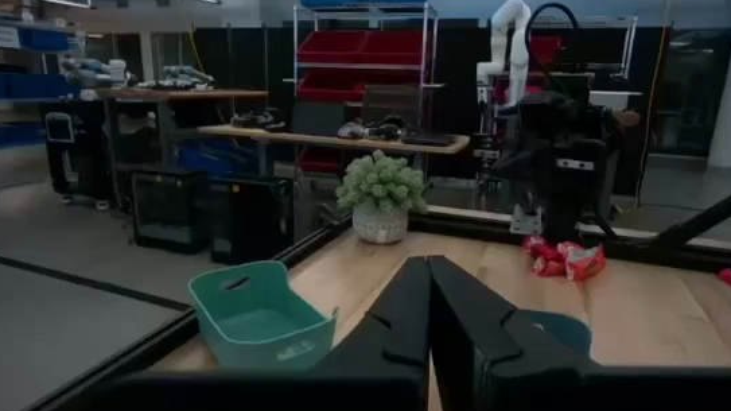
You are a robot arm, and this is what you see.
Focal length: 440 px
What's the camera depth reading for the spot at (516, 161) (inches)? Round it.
21in
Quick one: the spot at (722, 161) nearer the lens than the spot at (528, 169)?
no
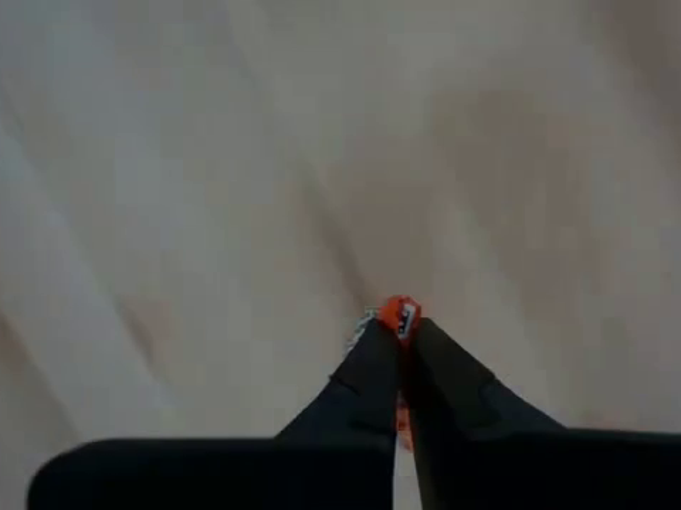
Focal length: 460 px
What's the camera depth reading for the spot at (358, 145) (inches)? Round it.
7in
